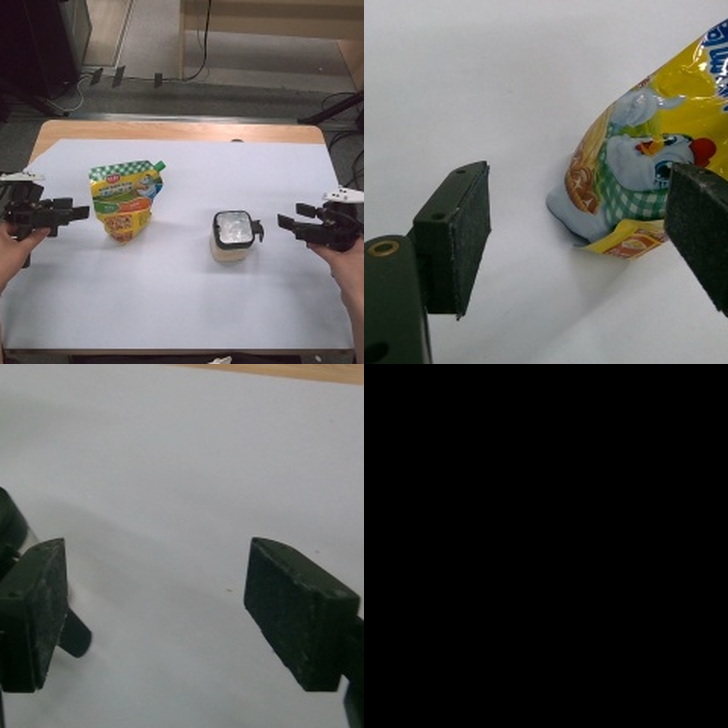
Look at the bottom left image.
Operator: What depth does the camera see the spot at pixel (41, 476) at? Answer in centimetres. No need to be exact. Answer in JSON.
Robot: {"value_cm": 28}
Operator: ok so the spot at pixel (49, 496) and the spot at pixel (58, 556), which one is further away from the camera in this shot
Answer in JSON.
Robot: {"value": "spot at pixel (49, 496)"}
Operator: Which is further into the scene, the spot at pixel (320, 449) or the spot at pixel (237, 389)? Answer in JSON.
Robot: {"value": "spot at pixel (237, 389)"}
